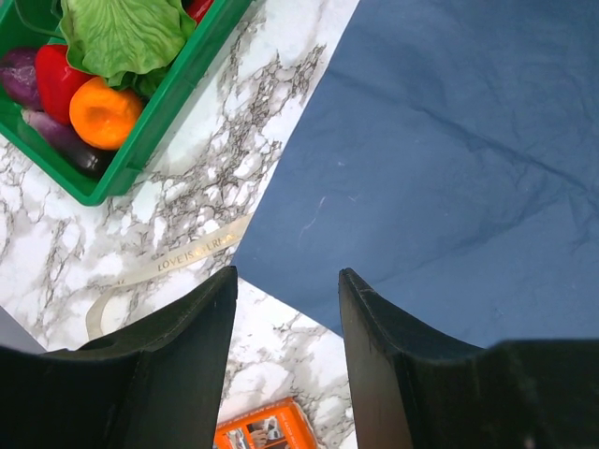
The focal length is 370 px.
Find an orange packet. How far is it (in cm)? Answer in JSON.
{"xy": [275, 426], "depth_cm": 42.2}
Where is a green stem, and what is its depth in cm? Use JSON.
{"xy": [28, 23], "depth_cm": 45.8}
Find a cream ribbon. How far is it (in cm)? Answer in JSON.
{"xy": [229, 234], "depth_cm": 45.3}
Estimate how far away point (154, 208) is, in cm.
47.3
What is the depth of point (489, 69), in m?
0.39
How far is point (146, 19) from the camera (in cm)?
37.1
